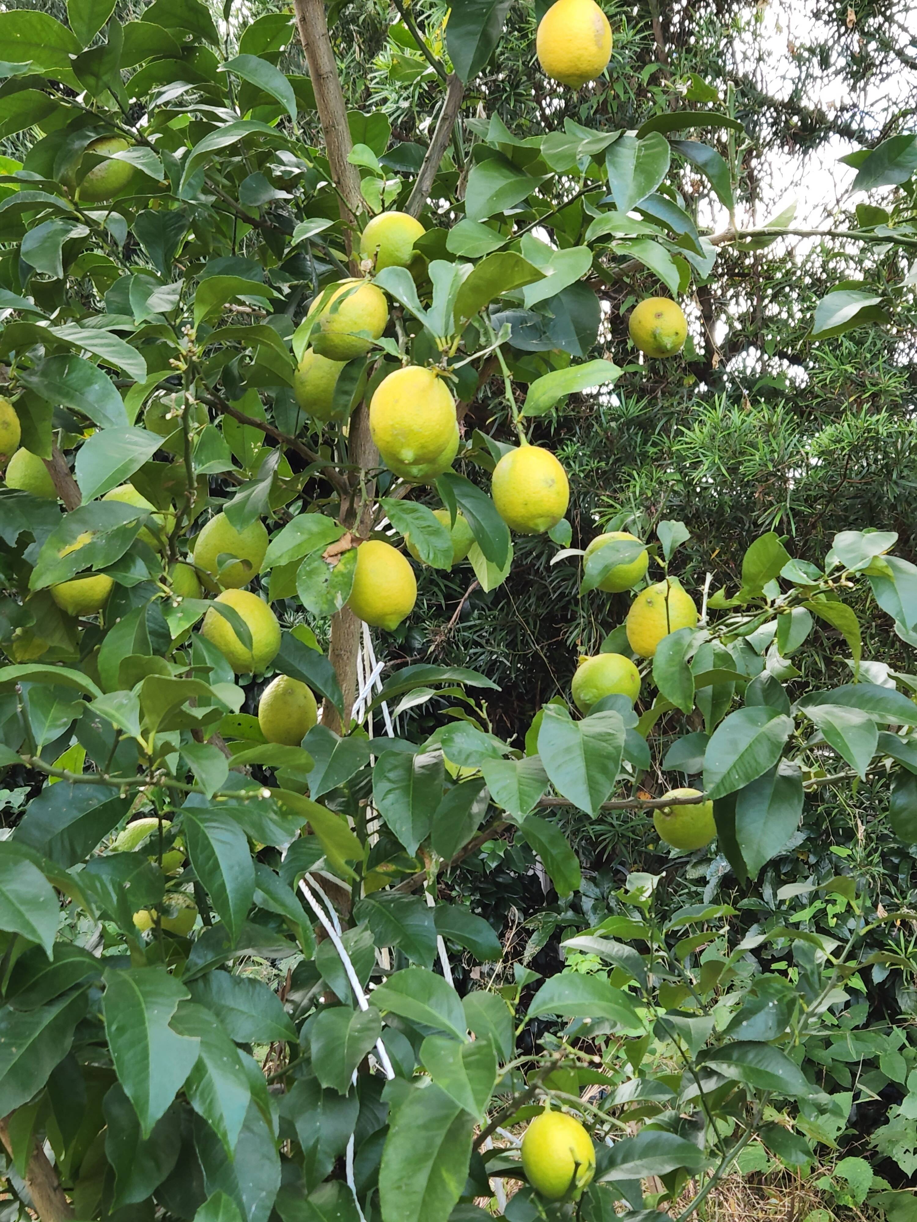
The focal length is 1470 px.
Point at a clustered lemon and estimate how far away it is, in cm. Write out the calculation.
Location: (412, 416)
Endpoints: (409, 463), (416, 366)
Apparent size = √((416 − 409)² + (463 − 366)²) = 97 px
Physical size ≈ 7.7 cm
Distance = focal length × physical size ÷ apparent size = 1470 × 7.7 ÷ 97 = 116.7 cm
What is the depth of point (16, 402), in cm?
130.4
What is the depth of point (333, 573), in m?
1.208
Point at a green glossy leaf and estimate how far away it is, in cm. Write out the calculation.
Location: (147, 1039)
Endpoints: (137, 968), (149, 1134)
Apparent size = √((149 − 137)² + (1134 − 968)²) = 166 px
Physical size ≈ 10.8 cm
Distance = focal length × physical size ÷ apparent size = 1470 × 10.8 ÷ 166 = 95.6 cm
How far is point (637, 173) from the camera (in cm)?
118.3
